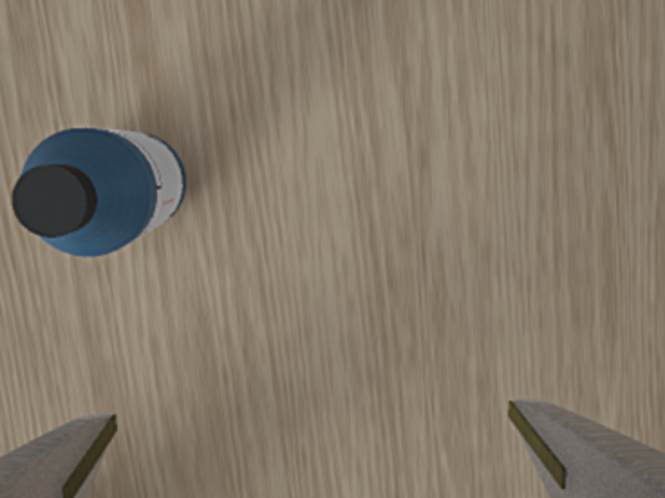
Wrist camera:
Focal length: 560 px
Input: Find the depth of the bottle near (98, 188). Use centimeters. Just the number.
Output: 24.0
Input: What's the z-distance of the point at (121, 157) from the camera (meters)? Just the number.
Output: 0.254
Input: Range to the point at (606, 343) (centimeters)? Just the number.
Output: 39.7
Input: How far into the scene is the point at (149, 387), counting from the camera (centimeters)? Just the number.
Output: 37.8
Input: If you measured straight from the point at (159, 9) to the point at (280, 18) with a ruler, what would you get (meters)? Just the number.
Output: 0.075
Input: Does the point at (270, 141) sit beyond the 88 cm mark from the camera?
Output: No
